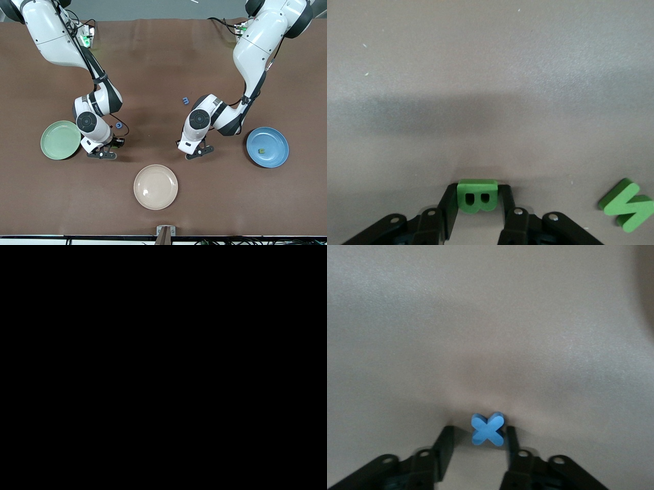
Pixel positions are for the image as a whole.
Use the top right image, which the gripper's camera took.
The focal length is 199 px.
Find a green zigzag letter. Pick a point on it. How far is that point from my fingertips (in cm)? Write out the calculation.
Where the fingertips would meet: pixel (478, 195), depth ≈ 16.4 cm
Green zigzag letter: pixel (627, 206), depth ≈ 14.7 cm
Forward = object depth - fingertip depth = 14.7 - 16.4 = -1.7 cm
Right of the fingertips ≈ 11.3 cm
Down from the fingertips ≈ 0.3 cm
Straight-line distance = √(forward² + right² + down²) = √((-1.7)² + 11.3² + 0.3²) = 11.4 cm
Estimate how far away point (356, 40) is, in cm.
14.4
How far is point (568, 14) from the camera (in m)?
0.137
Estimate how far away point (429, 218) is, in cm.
11.0
